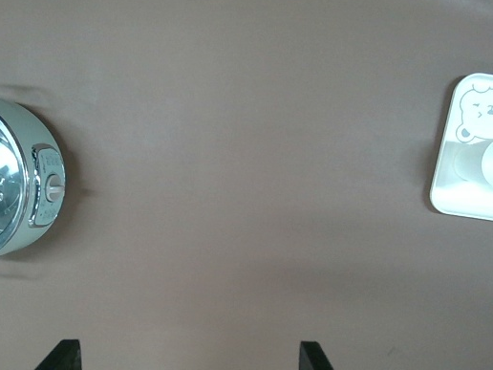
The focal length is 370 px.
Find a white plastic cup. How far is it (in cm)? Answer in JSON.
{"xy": [487, 163], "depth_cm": 50.8}
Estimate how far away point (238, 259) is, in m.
0.630
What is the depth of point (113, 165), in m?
0.613
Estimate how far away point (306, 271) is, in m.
0.630
